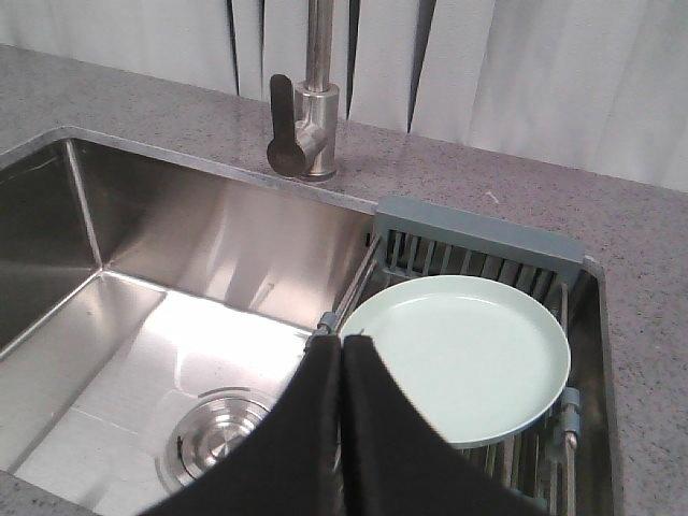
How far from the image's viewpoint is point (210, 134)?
630mm

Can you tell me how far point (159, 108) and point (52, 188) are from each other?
0.161 metres

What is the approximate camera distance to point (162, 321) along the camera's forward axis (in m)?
0.662

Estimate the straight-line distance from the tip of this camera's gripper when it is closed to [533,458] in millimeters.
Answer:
332

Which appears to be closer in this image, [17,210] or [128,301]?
[17,210]

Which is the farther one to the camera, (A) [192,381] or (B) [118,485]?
(A) [192,381]

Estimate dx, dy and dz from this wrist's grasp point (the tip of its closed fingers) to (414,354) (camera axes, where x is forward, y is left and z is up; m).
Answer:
(0.337, -0.062, -0.067)

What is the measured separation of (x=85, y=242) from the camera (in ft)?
2.257

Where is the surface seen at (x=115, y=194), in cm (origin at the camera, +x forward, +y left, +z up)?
(64.5, 27.3, 5.8)

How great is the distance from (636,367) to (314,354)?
35.8 cm

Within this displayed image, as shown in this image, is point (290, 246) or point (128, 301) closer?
point (290, 246)

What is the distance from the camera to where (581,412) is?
0.379 metres

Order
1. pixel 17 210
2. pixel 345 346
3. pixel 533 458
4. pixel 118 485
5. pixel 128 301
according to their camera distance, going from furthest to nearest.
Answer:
pixel 128 301, pixel 17 210, pixel 118 485, pixel 533 458, pixel 345 346

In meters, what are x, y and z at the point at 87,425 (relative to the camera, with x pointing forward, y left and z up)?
(0.548, 0.260, -0.187)

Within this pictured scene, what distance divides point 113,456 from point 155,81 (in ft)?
1.615

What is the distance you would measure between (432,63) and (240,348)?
0.403 m

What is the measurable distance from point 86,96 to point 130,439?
43.3 cm

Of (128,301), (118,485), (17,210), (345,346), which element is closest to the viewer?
(345,346)

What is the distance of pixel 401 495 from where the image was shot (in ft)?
0.203

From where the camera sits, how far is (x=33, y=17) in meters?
0.782

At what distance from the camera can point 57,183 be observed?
626 mm

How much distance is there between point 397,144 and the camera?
648 millimetres

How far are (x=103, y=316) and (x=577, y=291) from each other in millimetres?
539

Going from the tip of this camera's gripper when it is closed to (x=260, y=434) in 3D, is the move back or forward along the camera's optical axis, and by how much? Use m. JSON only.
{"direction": "back", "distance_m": 0.043}

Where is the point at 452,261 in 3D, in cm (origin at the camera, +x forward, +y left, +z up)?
(52.8, -10.9, -2.0)

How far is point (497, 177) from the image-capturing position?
23.42 inches

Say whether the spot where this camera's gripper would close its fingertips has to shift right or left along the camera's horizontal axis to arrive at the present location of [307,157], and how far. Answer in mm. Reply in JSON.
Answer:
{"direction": "left", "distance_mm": 33}
